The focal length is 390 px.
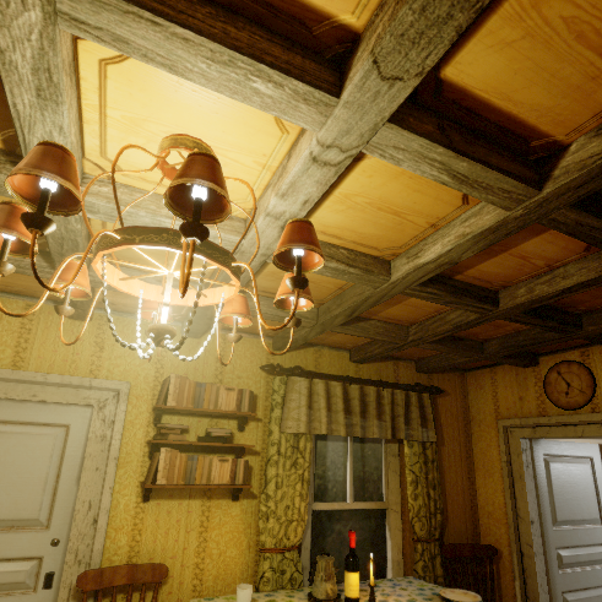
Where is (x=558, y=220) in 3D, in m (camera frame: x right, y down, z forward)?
(1.03, -0.31, 1.61)

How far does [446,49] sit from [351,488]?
3.48m

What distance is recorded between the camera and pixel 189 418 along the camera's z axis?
311cm

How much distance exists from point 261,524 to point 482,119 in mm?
2991

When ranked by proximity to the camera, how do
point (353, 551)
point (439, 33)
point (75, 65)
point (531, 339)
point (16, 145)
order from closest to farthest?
point (439, 33), point (75, 65), point (16, 145), point (353, 551), point (531, 339)

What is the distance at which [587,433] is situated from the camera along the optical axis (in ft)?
10.8

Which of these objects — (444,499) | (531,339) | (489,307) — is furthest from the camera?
(444,499)

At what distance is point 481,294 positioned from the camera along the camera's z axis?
97.1 inches

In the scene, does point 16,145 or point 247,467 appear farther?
point 247,467

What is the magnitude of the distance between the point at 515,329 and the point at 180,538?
3.11 meters

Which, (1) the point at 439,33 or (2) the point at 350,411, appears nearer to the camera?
(1) the point at 439,33

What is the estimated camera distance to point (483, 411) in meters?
4.29

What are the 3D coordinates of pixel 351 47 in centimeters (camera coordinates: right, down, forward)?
(13, -67, 112)

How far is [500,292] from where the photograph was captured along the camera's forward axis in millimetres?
2523

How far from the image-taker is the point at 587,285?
6.97 feet

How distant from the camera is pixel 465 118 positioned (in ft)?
4.33

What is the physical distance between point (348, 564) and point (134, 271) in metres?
2.49

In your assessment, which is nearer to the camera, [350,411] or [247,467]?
[247,467]

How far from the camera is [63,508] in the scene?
8.53 feet

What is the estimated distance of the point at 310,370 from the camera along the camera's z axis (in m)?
3.52

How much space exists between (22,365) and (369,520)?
10.5 feet

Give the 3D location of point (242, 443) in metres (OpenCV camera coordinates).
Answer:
(-0.50, 1.22, 3.23)

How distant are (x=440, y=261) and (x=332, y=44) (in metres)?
1.13
